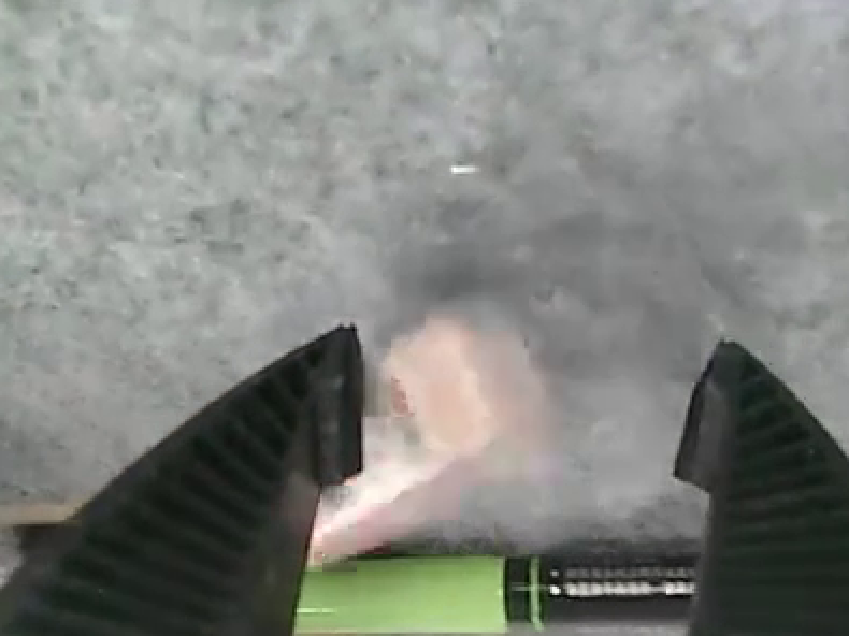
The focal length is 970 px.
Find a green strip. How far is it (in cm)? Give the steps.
Position in the image: (375, 596)
Edges: (400, 559), (400, 632)
Span in the image = 632 - 559 = 73 px
True span: about 1.1 cm
Depth = focal length * true span / span in the image = 970 * 1.1 / 73 = 14.6 cm
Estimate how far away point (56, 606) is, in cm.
8.3
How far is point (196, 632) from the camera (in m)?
0.083
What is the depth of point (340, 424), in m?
0.119
